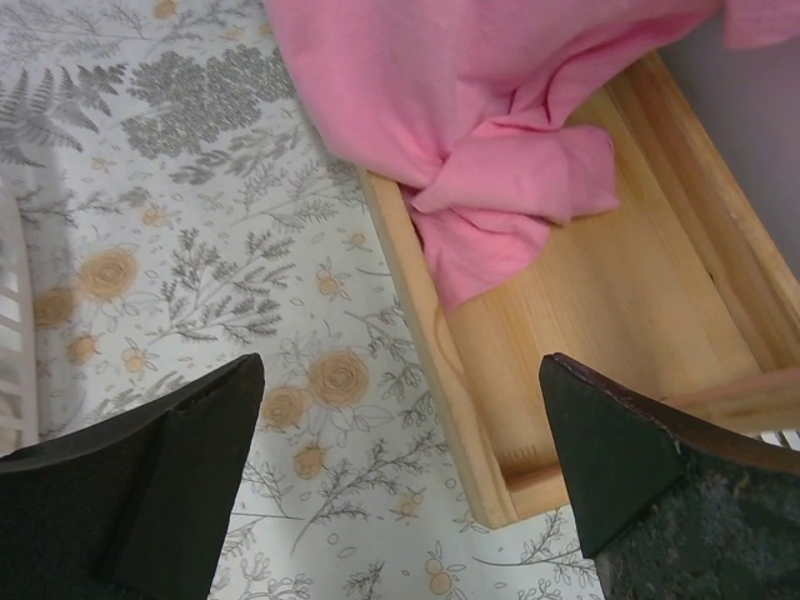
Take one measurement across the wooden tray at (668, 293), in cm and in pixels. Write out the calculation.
Real size ≈ 23.9 cm
Opposite edges: (417, 344), (762, 227)
Size in pixels = sqrt((762 - 417)^2 + (344 - 227)^2) = 364 px
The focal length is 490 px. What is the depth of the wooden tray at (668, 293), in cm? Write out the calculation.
Distance from the camera = focal length * real size / size in pixels = 490 * 23.9 / 364 = 32.2 cm
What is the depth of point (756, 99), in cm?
32.0
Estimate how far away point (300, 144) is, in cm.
38.6
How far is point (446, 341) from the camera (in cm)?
28.5
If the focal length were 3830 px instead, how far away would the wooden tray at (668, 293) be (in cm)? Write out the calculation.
Distance from the camera = focal length * real size / size in pixels = 3830 * 23.9 / 364 = 251.5 cm
